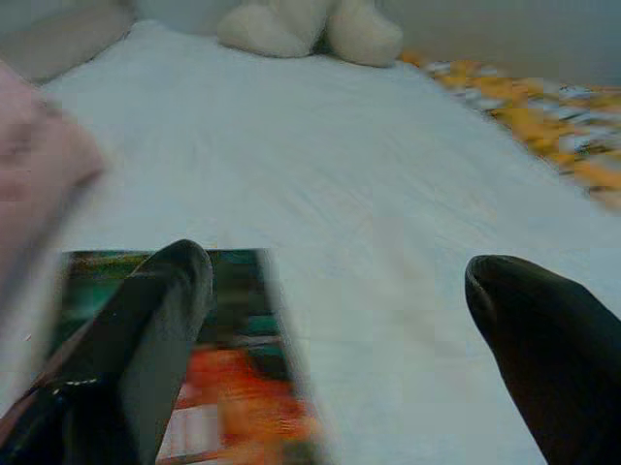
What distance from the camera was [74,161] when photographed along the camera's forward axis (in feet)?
1.090

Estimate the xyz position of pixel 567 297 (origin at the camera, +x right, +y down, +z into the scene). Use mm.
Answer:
(48, 13, 72)

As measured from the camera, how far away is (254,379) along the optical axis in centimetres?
22.1

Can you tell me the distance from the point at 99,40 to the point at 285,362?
0.876 m

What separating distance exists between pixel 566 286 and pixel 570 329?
11 millimetres

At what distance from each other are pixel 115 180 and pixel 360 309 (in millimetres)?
276

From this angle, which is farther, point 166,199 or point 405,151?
point 405,151

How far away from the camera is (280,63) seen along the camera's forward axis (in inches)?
35.76

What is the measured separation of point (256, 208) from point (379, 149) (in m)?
0.258

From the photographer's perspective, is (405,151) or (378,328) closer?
(378,328)

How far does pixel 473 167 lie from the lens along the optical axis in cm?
57.4

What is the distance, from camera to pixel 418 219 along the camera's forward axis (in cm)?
42.4

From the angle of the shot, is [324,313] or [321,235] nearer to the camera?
[324,313]

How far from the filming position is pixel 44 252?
293 mm

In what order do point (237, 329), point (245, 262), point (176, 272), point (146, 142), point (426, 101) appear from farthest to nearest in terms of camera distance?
point (426, 101), point (146, 142), point (245, 262), point (237, 329), point (176, 272)

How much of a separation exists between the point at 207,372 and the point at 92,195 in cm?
23.7

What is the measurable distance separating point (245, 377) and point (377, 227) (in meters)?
0.222

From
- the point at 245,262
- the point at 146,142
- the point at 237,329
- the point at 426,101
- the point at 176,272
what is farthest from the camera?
the point at 426,101

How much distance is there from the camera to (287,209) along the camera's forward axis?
402mm

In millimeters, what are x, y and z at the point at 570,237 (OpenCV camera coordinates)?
(296, 13, 442)

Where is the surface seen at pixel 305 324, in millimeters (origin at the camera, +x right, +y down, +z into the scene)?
(-2, 68, 275)

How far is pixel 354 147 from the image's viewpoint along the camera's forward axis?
0.567 meters

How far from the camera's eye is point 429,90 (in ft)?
3.001
